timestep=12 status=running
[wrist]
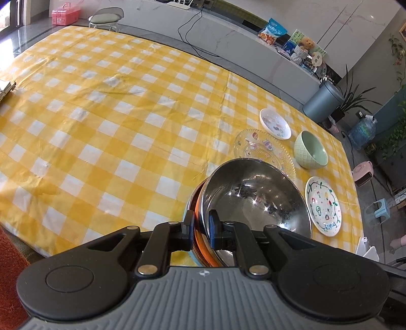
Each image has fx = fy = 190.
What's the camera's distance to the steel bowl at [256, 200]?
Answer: 20.0 cm.
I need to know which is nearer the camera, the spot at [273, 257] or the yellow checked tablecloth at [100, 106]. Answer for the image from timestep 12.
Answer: The spot at [273, 257].
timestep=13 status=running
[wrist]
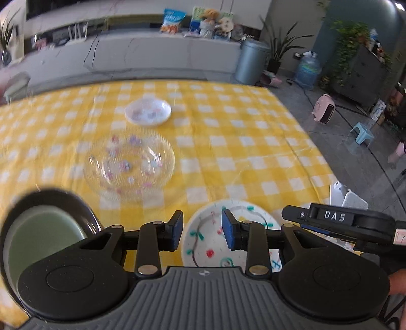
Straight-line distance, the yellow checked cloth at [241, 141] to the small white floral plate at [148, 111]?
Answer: 20.5 cm.
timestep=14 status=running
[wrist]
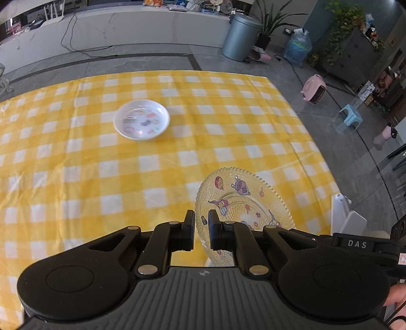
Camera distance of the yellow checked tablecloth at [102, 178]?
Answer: 24.8 cm.
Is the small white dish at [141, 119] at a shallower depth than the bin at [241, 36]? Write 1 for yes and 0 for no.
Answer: 1
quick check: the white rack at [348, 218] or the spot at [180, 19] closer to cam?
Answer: The white rack at [348, 218].
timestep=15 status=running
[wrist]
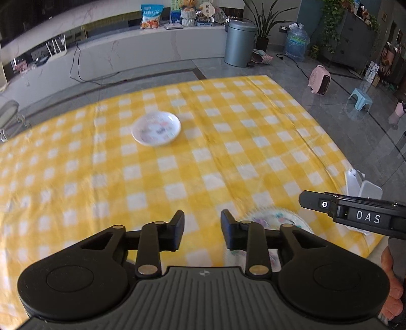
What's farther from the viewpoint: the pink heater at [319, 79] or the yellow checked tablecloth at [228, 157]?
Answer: The pink heater.
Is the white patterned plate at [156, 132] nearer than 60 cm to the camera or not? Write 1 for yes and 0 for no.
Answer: 1
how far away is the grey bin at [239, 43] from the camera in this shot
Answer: 127.4 cm.
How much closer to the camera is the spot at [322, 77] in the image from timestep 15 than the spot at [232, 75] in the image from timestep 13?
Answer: 42.1 cm.
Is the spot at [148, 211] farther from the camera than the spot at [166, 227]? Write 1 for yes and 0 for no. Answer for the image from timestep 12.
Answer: 1
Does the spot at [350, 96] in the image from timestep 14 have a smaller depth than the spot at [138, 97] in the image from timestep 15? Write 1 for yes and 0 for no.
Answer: 0
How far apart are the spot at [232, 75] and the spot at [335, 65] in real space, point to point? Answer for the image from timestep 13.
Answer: 161.2 cm.
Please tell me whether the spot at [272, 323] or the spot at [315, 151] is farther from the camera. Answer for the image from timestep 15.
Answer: The spot at [315, 151].
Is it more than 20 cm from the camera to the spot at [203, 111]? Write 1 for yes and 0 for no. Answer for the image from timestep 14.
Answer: 1
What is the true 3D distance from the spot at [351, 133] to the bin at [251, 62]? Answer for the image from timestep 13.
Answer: 123.6 cm.
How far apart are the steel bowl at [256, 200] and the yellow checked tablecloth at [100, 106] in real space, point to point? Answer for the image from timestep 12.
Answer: 28.9 cm.
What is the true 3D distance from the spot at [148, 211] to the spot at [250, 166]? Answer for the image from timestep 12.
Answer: 13.9 cm.
